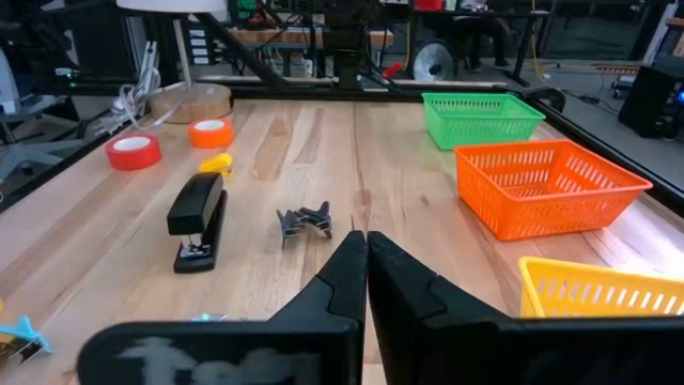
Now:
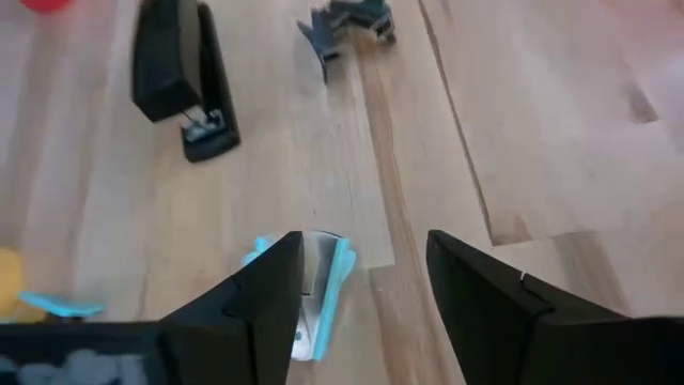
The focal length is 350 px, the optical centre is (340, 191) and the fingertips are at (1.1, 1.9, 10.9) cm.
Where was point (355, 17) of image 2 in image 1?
[311, 219]
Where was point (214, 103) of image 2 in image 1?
[208, 241]
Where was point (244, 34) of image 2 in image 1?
[242, 212]
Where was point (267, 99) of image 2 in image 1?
[242, 249]
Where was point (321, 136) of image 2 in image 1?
[268, 275]
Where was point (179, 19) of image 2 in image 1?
[211, 190]
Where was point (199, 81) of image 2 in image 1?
[207, 222]
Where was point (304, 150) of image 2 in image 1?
[254, 280]
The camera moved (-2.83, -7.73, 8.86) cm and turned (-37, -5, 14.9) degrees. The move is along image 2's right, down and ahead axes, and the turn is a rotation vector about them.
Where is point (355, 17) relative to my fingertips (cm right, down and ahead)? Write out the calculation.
Match in image 1: (311, 219)
Lens distortion: small
With the camera's turn undone = (311, 219) rotated by (37, 5, -14.9) degrees = (316, -24)
Shift in y = -24 - 17 = -41 px
Pixels from centre = -24 - 191 = -215 px
Depth = (focal length × move down - pixels from centre × move ahead) / shift = (350 × (-7.73) - (-215) × 8.86) / (-41) = (-2705.5 - (-1904.9)) / (-41) = -800.6 / (-41) = 19.5 cm
Right of the camera = (x - centre x) × depth / focal length = (355 - 340) × 19.5 / 350 = 0.8 cm
Down from the camera = (y - centre y) × depth / focal length = (17 - 191) × 19.5 / 350 = -9.7 cm
From the fingertips = (right, down, depth) - fingertips = (0.8, -9.7, 19.5) - (1.1, 1.9, 10.9) = (-0.3, -11.6, 8.6) cm
Is that point where the fingertips would close? no
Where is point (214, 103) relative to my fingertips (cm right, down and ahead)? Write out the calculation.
Match in image 1: (208, 241)
Lens distortion: small
With the camera's turn undone = (208, 241) rotated by (37, 5, -14.9) degrees = (219, 36)
Shift in y = 36 - 103 = -67 px
Pixels from centre = 36 - 191 = -155 px
Depth = (focal length × move down - pixels from centre × move ahead) / shift = (350 × (-7.73) - (-155) × 8.86) / (-67) = (-2705.5 - (-1373.3)) / (-67) = -1332.2 / (-67) = 19.9 cm
Right of the camera = (x - centre x) × depth / focal length = (214 - 340) × 19.9 / 350 = -7.2 cm
Down from the camera = (y - centre y) × depth / focal length = (103 - 191) × 19.9 / 350 = -5.0 cm
From the fingertips = (right, down, depth) - fingertips = (-7.2, -5.0, 19.9) - (1.1, 1.9, 10.9) = (-8.3, -6.9, 9.0) cm
Is that point where the fingertips would close? no
